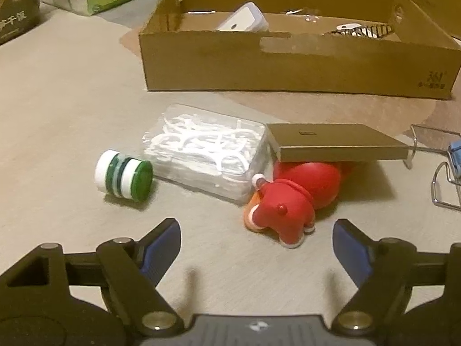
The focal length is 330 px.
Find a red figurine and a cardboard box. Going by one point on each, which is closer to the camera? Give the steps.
Red figurine: pixel (283, 206), depth ≈ 18.9 cm
Cardboard box: pixel (417, 62), depth ≈ 30.1 cm
Compare the depths: 18.9 < 30.1
Answer: red figurine
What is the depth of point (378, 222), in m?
0.22
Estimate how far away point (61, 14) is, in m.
0.49
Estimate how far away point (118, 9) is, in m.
0.49
